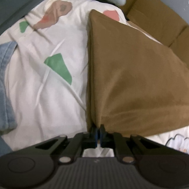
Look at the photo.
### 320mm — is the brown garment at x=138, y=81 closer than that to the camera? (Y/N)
Y

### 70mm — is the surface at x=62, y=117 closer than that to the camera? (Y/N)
N

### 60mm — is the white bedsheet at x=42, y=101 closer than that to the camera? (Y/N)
N

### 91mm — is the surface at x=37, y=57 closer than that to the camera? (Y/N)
N

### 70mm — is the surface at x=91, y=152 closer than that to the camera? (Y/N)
N

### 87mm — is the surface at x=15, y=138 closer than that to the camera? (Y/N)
N

